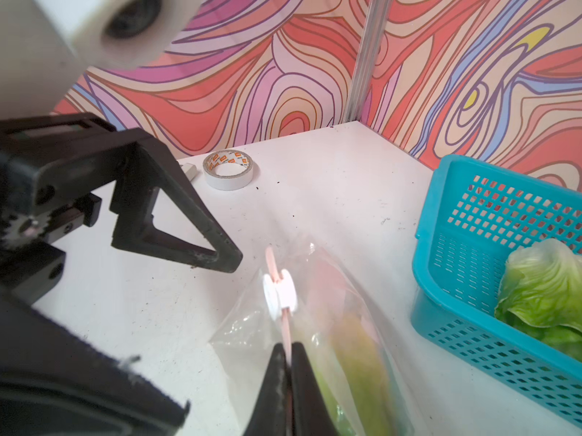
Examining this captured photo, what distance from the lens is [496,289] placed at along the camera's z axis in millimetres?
343

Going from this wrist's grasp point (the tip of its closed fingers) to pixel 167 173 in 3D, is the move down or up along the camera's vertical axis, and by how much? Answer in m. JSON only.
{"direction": "up", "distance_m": 0.073}

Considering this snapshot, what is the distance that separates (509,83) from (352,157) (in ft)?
0.928

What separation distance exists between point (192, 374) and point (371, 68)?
0.715 metres

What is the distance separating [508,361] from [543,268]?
0.105 meters

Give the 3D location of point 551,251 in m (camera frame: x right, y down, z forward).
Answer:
(0.291, 0.035, 0.277)

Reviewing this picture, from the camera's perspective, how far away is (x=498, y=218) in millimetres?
369

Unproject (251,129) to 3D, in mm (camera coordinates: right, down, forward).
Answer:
(-99, -205, 601)

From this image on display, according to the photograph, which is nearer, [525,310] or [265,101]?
[525,310]

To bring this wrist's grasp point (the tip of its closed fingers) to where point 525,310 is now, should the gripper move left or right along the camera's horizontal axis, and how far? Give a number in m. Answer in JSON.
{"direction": "right", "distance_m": 0.220}

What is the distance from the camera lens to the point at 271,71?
54.5 cm

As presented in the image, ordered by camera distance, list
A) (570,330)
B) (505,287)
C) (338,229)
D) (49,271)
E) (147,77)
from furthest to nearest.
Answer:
(147,77), (338,229), (505,287), (570,330), (49,271)

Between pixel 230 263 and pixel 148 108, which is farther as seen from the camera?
pixel 148 108

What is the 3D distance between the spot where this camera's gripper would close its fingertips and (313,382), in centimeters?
2.5

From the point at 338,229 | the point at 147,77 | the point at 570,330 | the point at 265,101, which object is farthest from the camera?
the point at 265,101

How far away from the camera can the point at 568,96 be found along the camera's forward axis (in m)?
0.372

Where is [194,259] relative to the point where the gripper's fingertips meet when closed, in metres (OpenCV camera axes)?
(-0.060, -0.026, 0.059)

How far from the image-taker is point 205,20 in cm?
43.1

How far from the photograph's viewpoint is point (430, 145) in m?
0.567

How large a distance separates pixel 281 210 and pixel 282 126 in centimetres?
31.5

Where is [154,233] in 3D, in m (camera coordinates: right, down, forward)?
(-0.087, 0.009, 0.154)

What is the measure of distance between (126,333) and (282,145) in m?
0.432

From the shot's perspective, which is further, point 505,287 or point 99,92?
point 99,92

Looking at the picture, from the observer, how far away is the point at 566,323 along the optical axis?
0.706 feet

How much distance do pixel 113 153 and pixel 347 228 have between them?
335 mm

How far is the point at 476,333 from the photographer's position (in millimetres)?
223

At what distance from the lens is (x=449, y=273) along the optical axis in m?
0.353
